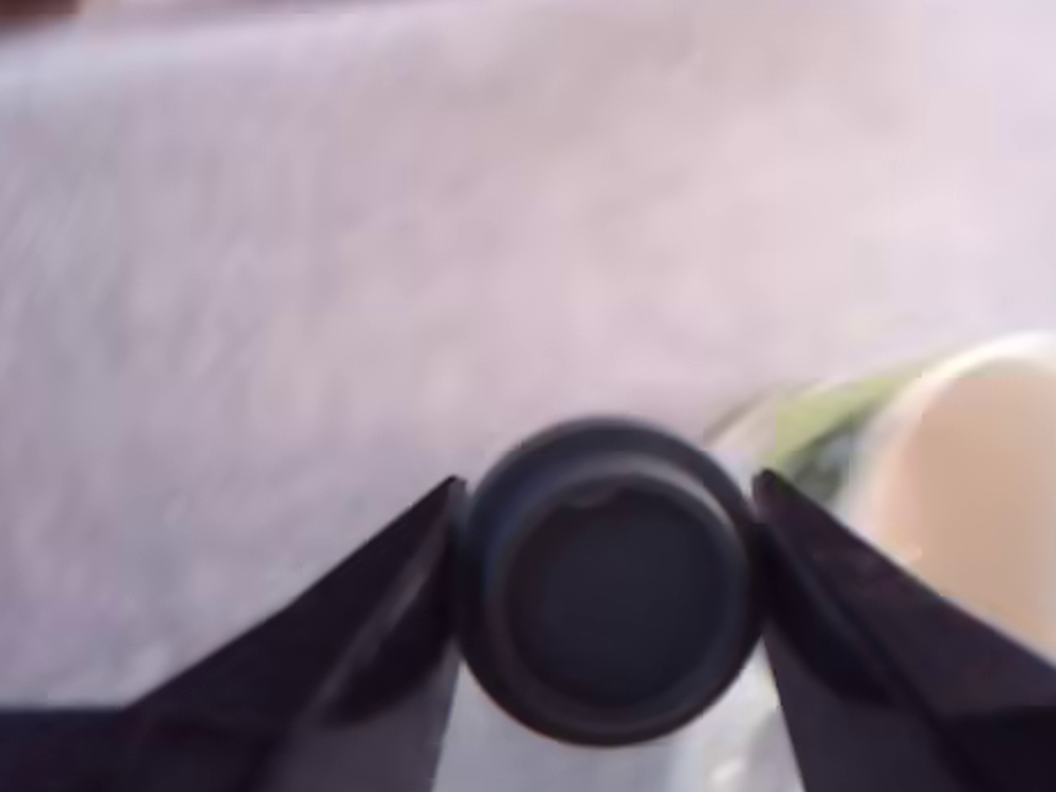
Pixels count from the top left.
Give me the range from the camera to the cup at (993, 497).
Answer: 244 mm
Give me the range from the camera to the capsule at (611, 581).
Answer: 110 mm
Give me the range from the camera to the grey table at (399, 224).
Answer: 208 mm
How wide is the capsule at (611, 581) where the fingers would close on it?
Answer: 33 mm
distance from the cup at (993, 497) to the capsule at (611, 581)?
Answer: 166 mm
